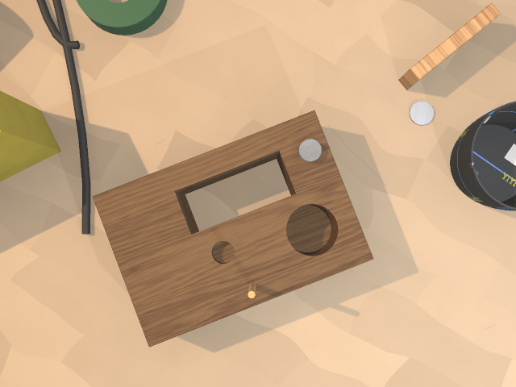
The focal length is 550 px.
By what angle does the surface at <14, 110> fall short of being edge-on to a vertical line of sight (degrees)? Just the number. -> 0
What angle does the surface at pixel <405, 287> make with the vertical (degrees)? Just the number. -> 90
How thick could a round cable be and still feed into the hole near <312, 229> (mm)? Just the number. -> 35
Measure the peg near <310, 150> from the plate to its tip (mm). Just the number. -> 6
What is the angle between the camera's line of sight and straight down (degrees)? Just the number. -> 2
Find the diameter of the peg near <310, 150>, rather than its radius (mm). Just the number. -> 15
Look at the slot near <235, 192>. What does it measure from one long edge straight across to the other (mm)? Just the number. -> 32
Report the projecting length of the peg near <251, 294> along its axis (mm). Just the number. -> 43
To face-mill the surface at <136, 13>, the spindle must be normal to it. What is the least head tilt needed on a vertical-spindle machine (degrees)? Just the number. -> 0
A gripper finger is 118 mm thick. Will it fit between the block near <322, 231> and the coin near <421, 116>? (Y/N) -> N
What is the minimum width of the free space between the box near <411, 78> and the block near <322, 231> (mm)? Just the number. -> 79
